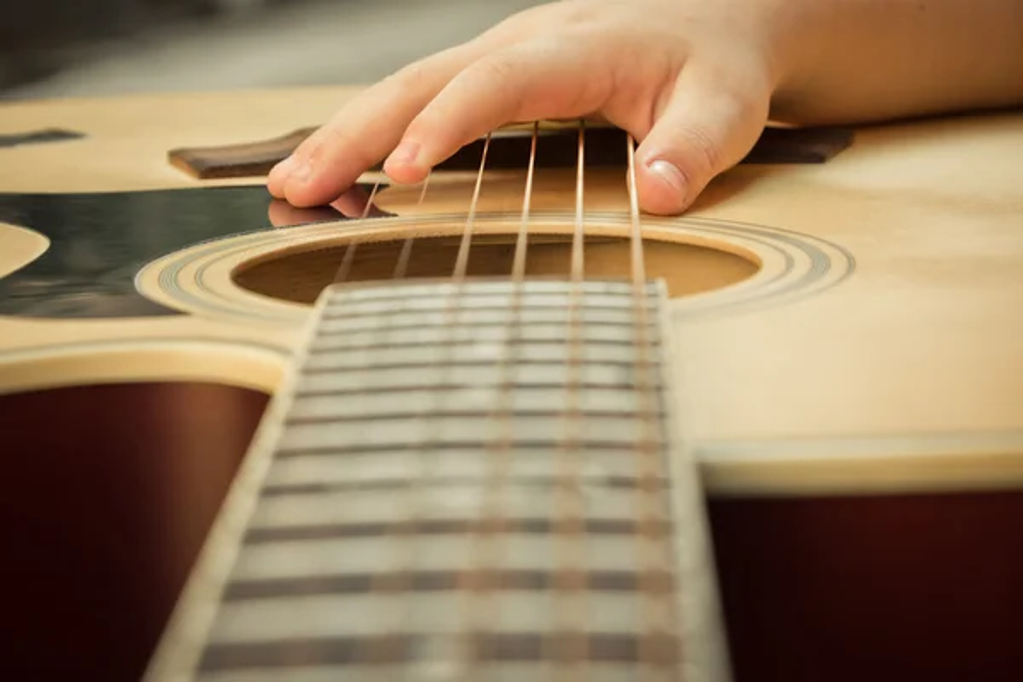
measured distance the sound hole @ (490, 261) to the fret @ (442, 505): 0.155 meters
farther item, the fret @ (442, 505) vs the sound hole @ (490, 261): the sound hole
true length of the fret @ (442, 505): 0.049 meters
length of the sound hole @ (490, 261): 0.101 meters
